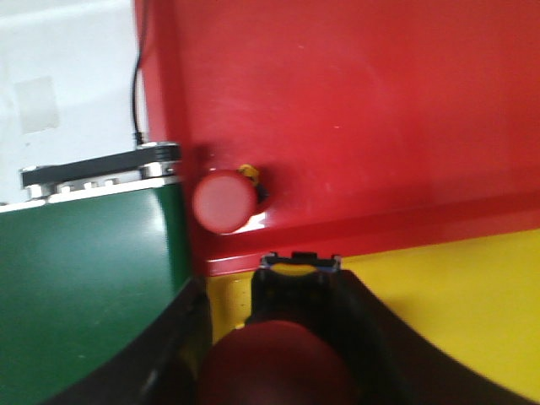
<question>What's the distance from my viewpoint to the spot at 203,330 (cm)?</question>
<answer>10.1 cm.</answer>
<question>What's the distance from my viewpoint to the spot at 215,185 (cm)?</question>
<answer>24.7 cm.</answer>
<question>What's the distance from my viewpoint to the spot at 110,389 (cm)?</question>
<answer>6.6 cm.</answer>
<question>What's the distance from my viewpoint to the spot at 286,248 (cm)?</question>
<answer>29.1 cm.</answer>
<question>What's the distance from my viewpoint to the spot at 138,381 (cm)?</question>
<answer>6.8 cm.</answer>
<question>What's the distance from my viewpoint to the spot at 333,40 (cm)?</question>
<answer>31.7 cm.</answer>
